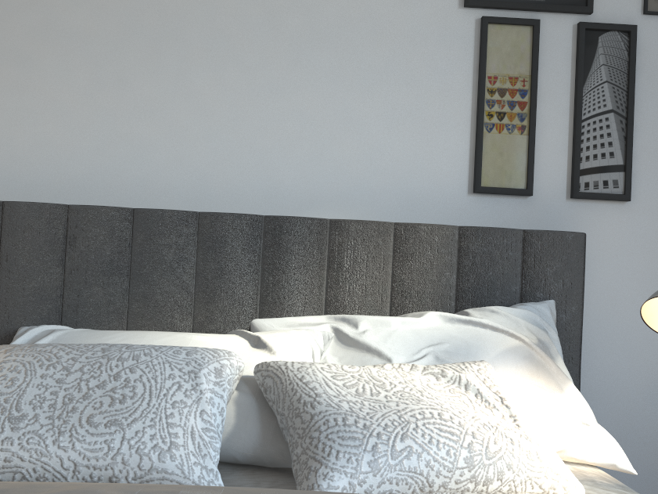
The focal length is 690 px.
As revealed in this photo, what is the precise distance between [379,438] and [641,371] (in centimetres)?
118

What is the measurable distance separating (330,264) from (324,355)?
0.25 m

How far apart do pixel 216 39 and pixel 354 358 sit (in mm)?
994

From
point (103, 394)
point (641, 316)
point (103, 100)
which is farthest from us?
point (103, 100)

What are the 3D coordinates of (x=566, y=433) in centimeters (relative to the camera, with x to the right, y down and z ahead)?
(49, 39, 145)

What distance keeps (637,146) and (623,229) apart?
0.24 m

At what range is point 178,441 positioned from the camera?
107 centimetres

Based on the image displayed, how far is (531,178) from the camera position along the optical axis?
197 centimetres

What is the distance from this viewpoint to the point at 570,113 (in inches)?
78.6

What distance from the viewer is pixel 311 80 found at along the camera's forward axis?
197 centimetres

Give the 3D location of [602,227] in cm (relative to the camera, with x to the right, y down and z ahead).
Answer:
(78, -6, 198)

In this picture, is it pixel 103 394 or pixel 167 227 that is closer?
pixel 103 394

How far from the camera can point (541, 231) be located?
1.81 metres

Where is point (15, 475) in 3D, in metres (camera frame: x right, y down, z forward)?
(-0.47, 0.34, 1.03)

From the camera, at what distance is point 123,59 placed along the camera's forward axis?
6.42 ft

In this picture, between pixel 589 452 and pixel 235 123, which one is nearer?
pixel 589 452

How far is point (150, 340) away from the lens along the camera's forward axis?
155cm

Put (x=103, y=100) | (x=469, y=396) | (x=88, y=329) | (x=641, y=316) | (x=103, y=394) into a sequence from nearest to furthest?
(x=103, y=394) < (x=469, y=396) < (x=641, y=316) < (x=88, y=329) < (x=103, y=100)

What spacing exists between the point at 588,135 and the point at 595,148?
0.14 feet

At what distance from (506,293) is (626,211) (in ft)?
1.58

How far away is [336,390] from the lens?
1.21 meters

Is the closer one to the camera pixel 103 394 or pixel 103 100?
pixel 103 394

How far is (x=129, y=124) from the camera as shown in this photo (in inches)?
76.8
